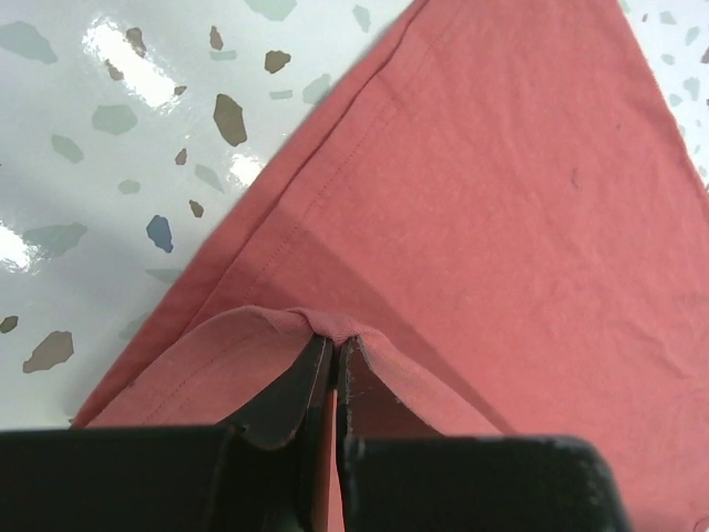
Quick one: how much further out is the spot at pixel (254, 302) than the spot at pixel (33, 229)? (in inches) Reply in plain English. -> From the viewpoint, the spot at pixel (254, 302) is farther than the spot at pixel (33, 229) by approximately 1.6 in.
In this picture, how far from the camera is the spot at pixel (54, 221)? (in inches) Reply in plain English. -> The photo places the spot at pixel (54, 221) at a depth of 6.3 in.
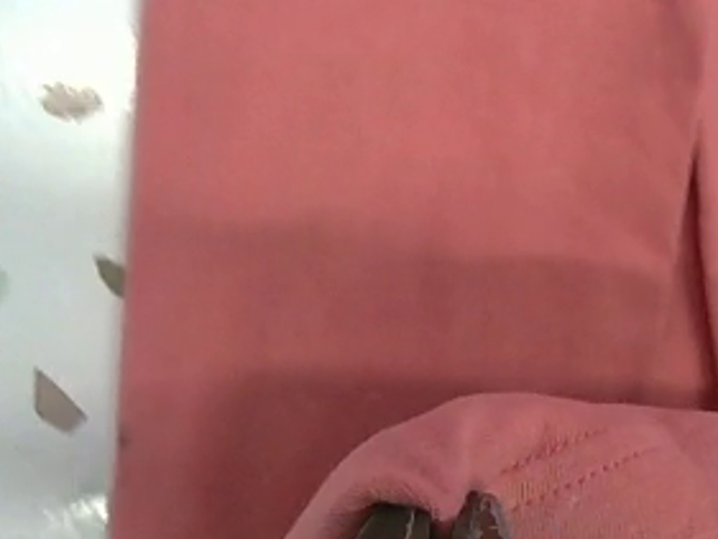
Quick one: how much further out is the spot at pixel (698, 407) than the spot at pixel (106, 328)? (in inches) Reply in plain English. -> From the viewpoint, the spot at pixel (698, 407) is farther than the spot at pixel (106, 328) by approximately 1.5 in.
In this picture, how far from the camera is the spot at pixel (527, 108)? (in inches) Reply in plain English. -> The photo places the spot at pixel (527, 108) at a depth of 9.0 in.
